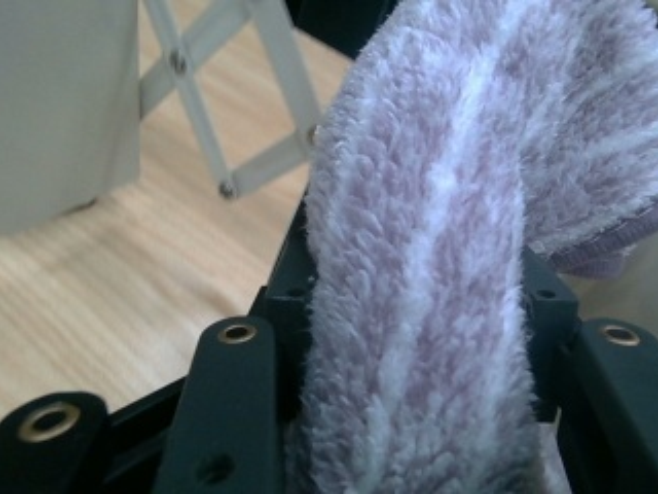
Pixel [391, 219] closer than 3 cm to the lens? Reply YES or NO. NO
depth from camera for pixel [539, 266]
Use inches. 3.4
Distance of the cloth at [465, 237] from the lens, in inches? 2.7
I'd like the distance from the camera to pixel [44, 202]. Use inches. 9.2
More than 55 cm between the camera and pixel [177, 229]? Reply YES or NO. NO
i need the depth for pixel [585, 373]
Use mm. 63
